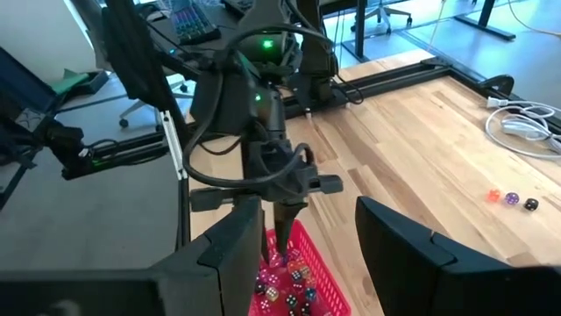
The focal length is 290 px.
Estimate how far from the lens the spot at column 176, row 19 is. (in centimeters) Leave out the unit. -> 122.4
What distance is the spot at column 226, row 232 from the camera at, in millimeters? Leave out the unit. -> 75
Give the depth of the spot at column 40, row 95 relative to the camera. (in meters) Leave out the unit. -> 2.651
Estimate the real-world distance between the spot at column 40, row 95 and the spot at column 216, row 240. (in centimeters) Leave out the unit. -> 351.2
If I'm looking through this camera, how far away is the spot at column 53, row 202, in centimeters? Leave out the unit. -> 178.8
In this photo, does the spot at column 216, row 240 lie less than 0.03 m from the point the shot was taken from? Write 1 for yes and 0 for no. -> 0
